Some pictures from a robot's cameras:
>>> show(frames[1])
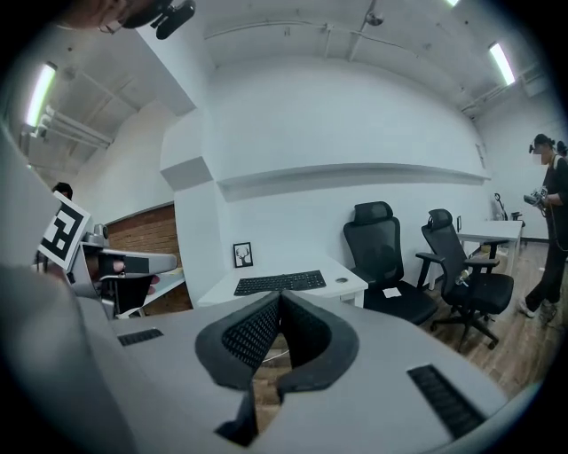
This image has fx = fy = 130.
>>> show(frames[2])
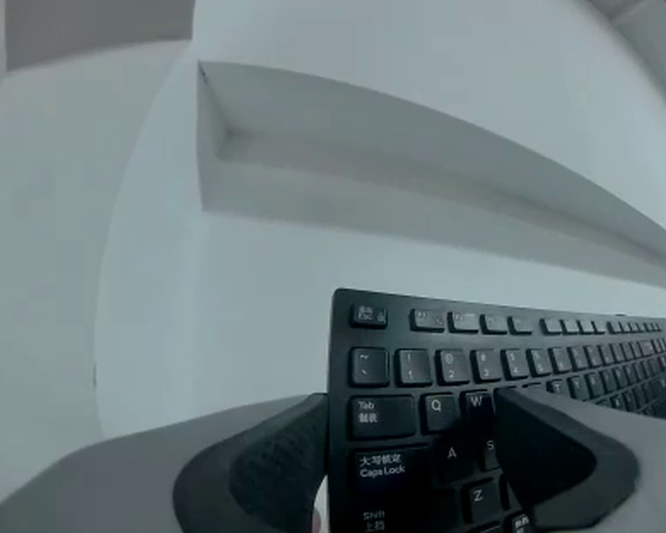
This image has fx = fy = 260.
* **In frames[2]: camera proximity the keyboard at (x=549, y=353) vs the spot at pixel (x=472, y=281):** keyboard at (x=549, y=353)
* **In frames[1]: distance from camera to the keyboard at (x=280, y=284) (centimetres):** 62.5
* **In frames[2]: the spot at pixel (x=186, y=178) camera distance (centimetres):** 32.2
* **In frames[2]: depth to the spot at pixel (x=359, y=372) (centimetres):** 10.3
